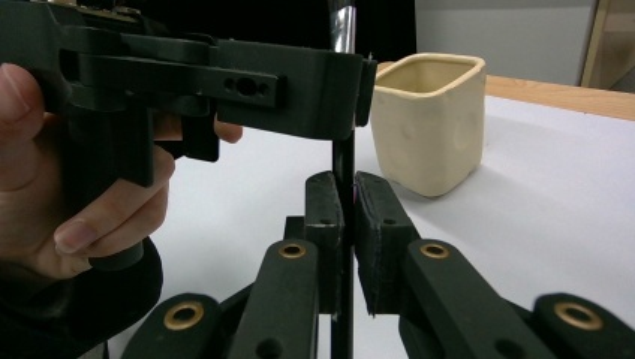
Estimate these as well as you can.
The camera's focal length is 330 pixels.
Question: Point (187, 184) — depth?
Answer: About 0.451 metres

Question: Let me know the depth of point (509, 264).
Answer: About 0.234 metres

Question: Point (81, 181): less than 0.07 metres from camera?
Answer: No

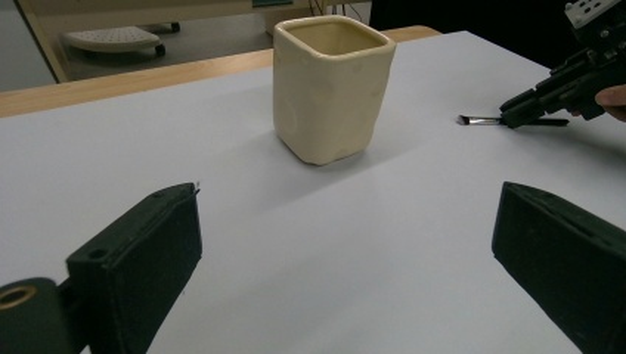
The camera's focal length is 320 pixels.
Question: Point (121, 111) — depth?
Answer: About 0.340 metres

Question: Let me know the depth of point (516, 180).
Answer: About 0.315 metres

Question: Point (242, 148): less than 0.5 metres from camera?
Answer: Yes

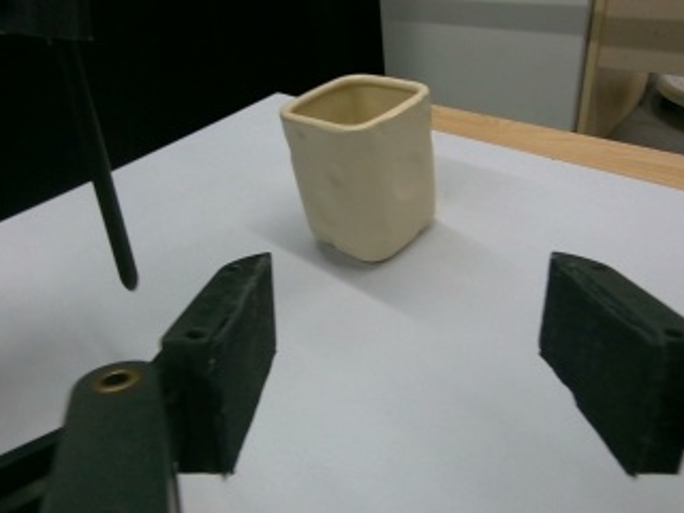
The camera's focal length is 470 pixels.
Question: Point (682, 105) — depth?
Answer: About 1.661 metres

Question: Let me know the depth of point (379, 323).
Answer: About 0.292 metres

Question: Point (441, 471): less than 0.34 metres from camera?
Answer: Yes

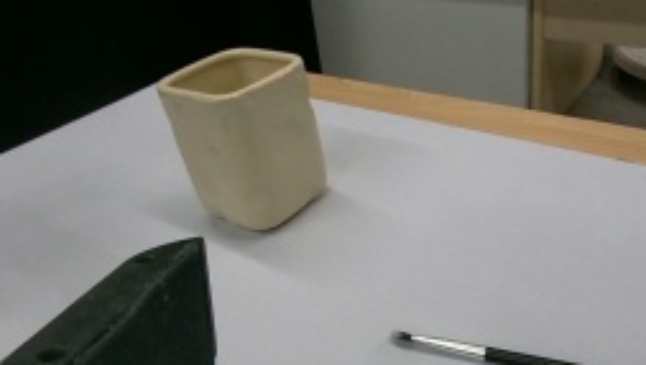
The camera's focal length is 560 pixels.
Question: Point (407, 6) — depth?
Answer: About 1.643 metres

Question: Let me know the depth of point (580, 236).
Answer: About 0.337 metres

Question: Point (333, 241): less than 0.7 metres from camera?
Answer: Yes

